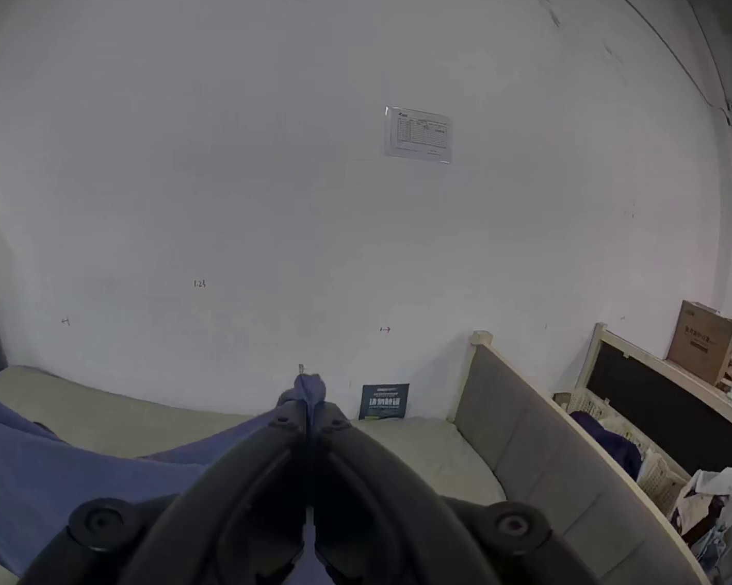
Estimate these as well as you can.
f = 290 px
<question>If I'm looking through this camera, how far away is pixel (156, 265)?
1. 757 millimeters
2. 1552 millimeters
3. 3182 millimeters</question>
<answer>1</answer>
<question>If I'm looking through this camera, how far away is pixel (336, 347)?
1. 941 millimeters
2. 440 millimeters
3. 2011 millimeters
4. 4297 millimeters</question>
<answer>1</answer>
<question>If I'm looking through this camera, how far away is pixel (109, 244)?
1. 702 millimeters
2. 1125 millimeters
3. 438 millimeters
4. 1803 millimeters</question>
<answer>1</answer>
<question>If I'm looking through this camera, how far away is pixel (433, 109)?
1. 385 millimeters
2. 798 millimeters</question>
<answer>2</answer>
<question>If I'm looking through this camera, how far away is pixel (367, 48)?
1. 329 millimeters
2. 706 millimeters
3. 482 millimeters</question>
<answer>2</answer>
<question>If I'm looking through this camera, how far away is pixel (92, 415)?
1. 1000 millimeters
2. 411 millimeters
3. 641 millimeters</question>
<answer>3</answer>
